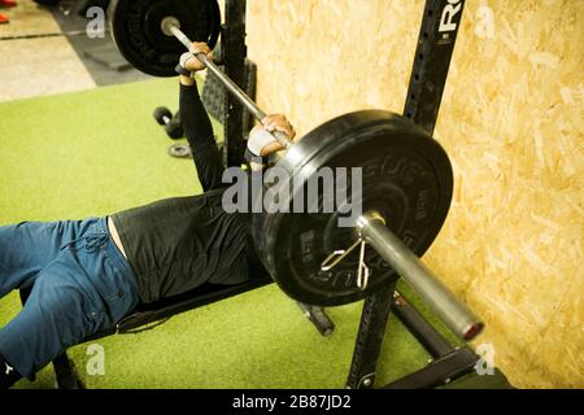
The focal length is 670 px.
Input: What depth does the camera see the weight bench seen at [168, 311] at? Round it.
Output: 1.9 m.
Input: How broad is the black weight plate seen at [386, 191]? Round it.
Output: 0.5 m
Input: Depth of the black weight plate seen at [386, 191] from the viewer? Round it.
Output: Around 1.5 m.
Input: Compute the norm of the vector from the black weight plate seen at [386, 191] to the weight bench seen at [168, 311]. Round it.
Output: Best guess: 0.8 m.
